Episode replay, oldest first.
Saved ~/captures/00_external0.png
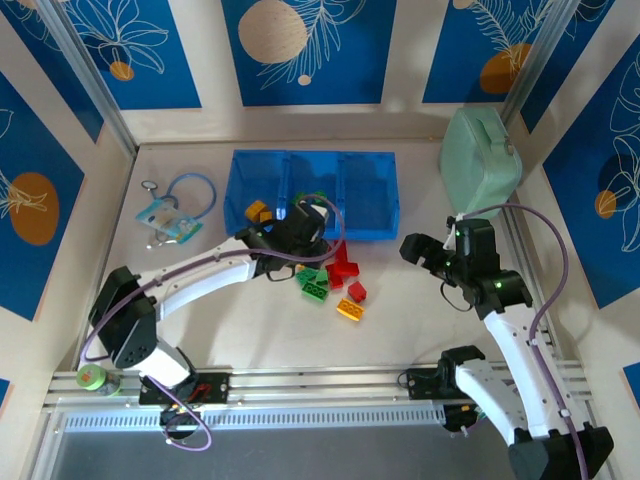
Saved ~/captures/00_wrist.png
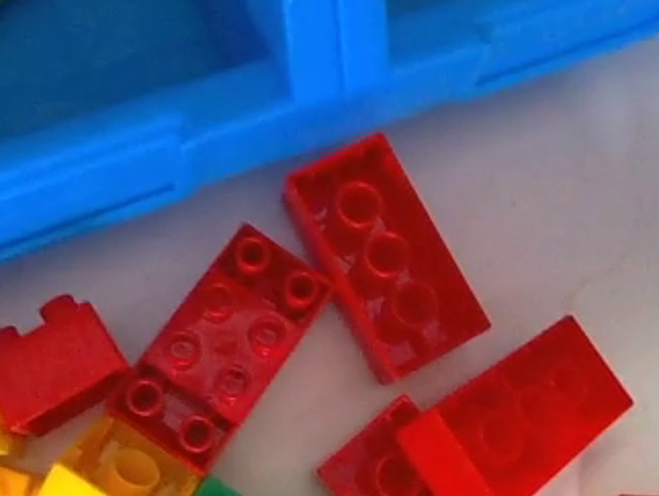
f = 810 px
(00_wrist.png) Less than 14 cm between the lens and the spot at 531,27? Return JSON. {"result": false}
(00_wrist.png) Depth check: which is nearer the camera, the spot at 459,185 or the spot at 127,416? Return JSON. {"result": "spot at 127,416"}
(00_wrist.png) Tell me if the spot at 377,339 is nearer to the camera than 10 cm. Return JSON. {"result": false}
